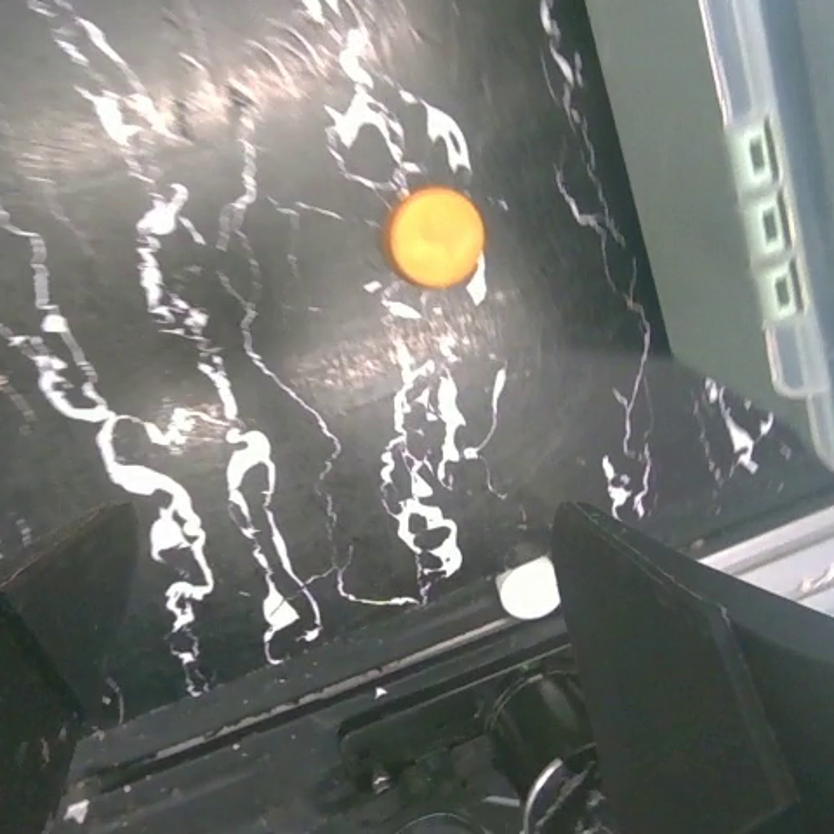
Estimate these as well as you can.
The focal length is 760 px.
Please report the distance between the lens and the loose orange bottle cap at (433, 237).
11.6 in
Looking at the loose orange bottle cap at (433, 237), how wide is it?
1.6 in
